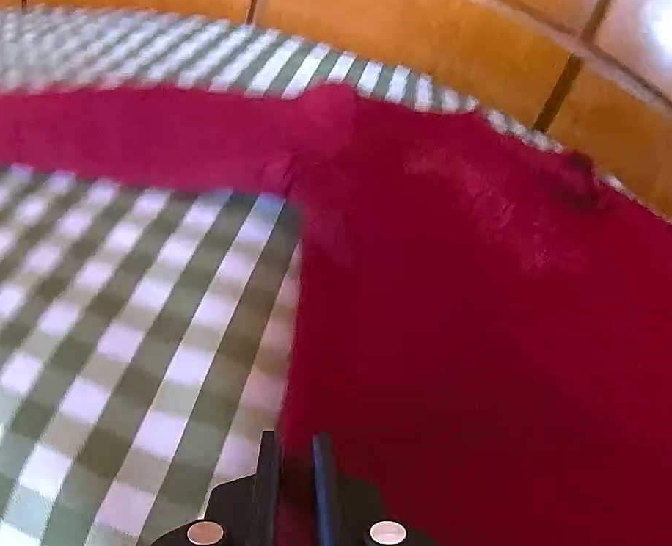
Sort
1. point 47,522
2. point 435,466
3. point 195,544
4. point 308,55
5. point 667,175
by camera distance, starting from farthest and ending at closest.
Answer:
point 667,175 → point 308,55 → point 435,466 → point 47,522 → point 195,544

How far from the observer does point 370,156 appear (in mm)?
291

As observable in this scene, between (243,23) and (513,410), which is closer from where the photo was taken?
(513,410)

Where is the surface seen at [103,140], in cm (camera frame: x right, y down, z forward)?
(-13.7, -8.4, 24.0)

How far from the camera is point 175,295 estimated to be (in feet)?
0.591

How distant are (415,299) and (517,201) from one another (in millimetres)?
155

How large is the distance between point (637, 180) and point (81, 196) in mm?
668

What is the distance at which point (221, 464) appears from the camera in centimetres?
13.3

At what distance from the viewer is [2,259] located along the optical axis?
0.171 m

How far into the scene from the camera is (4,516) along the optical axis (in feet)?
0.313

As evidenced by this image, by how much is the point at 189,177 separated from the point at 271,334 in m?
0.110

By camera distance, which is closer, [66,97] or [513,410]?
[513,410]

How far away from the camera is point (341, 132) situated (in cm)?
30.5

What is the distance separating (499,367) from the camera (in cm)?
20.0

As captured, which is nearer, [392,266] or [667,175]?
[392,266]

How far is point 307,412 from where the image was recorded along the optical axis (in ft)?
0.517

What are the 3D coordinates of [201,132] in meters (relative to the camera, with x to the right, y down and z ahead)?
(-0.080, -0.088, 0.260)

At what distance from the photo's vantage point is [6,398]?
126 mm

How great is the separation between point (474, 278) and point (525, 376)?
2.41 inches

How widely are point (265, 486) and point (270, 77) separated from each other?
1.227ft

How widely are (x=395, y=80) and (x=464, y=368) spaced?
36.4 cm

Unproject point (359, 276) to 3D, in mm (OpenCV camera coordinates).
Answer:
(11, 1, 215)

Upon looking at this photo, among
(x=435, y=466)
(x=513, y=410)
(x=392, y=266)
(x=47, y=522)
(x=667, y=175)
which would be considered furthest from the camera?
(x=667, y=175)
